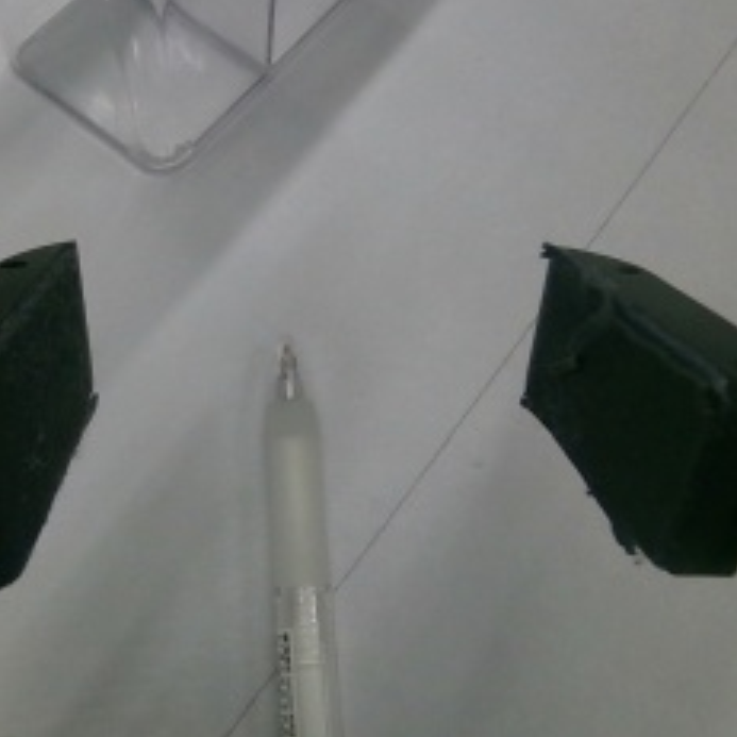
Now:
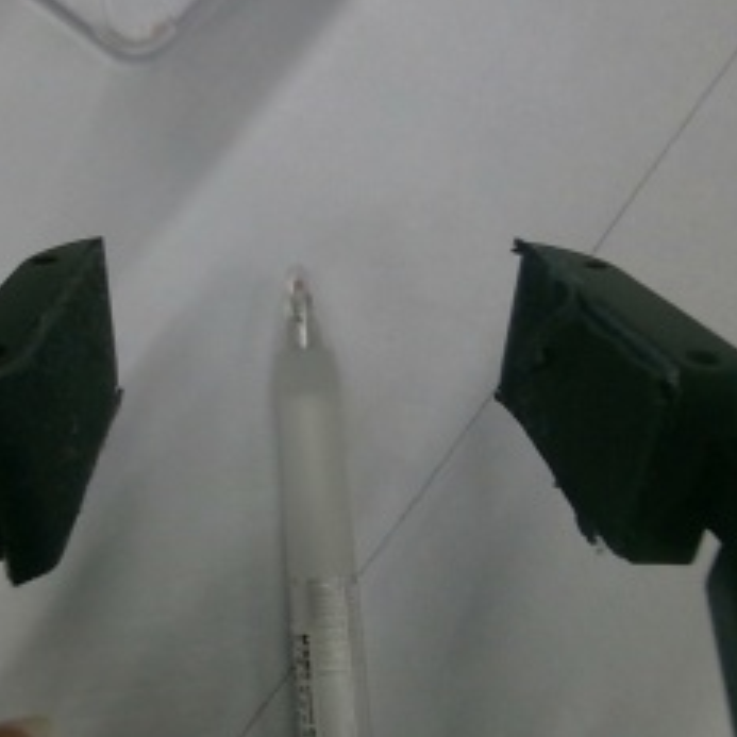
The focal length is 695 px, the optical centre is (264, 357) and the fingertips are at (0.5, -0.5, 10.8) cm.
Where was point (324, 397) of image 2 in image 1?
[307, 438]
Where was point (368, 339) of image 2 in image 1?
[344, 396]
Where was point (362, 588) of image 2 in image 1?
[336, 597]
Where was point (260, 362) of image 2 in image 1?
[253, 411]
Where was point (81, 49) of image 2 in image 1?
[117, 165]
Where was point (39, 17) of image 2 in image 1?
[86, 141]
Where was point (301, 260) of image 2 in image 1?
[288, 330]
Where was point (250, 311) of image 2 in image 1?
[244, 372]
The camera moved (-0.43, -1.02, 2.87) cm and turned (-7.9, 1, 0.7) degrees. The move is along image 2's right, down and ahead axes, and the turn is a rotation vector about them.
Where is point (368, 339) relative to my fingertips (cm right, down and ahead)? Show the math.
Match in image 1: (344, 396)
Lens distortion: small
With the camera's turn undone = (344, 396) rotated by (7.9, -1, -0.7) degrees = (332, 299)
Parallax in y = 299 - 339 = -40 px
Pixels from centre = 299 - 357 = -58 px
Depth = (focal length * move down - pixels from centre * move ahead) / parallax = (695 * (-1.02) - (-58) * 2.87) / (-40) = (-708.9 - (-166.46)) / (-40) = -542.44 / (-40) = 13.6 cm
Right of the camera = (x - centre x) * depth / focal length = (368 - 264) * 13.6 / 695 = 2.0 cm
Down from the camera = (y - centre y) * depth / focal length = (339 - 357) * 13.6 / 695 = -0.4 cm
From the fingertips = (right, down, depth) - fingertips = (2.0, -0.4, 13.6) - (0.5, -0.5, 10.8) = (1.5, 0.1, 2.8) cm
Would closing now pinch that exact spot? no
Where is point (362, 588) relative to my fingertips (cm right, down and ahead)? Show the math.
Match in image 1: (336, 597)
Lens distortion: small
With the camera's turn undone = (336, 597) rotated by (7.9, -1, -0.7) degrees = (324, 493)
Parallax in y = 493 - 588 = -95 px
Pixels from centre = 493 - 357 = 136 px
Depth = (focal length * move down - pixels from centre * move ahead) / parallax = (695 * (-1.02) - 136 * 2.87) / (-95) = (-708.9 - 390.32) / (-95) = -1099.22 / (-95) = 11.6 cm
Right of the camera = (x - centre x) * depth / focal length = (362 - 264) * 11.6 / 695 = 1.6 cm
Down from the camera = (y - centre y) * depth / focal length = (588 - 357) * 11.6 / 695 = 3.9 cm
From the fingertips = (right, down, depth) - fingertips = (1.6, 3.9, 11.6) - (0.5, -0.5, 10.8) = (1.1, 4.4, 0.8) cm
Would closing now pinch that exact spot? no
